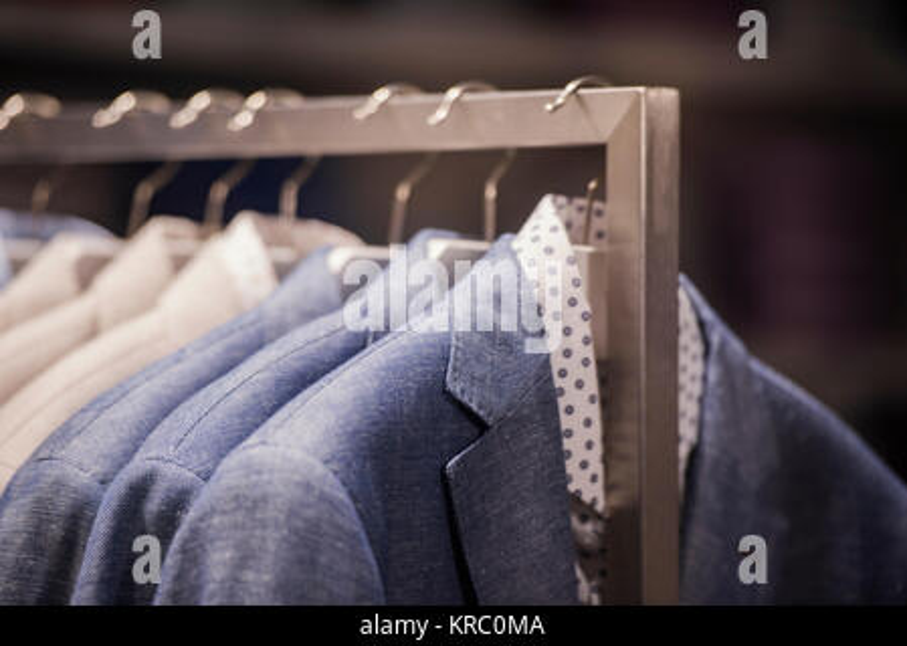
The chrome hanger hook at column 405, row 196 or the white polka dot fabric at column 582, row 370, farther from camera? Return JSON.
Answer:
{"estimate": "chrome hanger hook"}
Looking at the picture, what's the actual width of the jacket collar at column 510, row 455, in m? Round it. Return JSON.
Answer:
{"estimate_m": 0.08}
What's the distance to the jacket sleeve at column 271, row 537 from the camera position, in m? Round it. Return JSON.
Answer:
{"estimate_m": 0.97}
